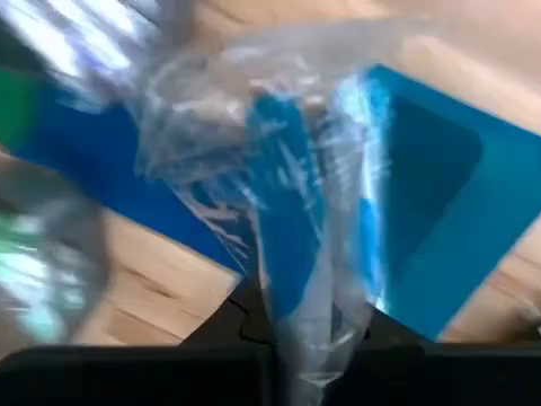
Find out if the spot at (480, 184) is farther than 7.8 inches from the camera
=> yep
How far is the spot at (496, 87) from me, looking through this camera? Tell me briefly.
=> That's 9.2 inches.
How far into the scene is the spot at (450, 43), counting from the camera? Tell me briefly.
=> Somewhere near 9.0 inches.
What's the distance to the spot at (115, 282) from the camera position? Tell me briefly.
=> Close to 13.2 inches.
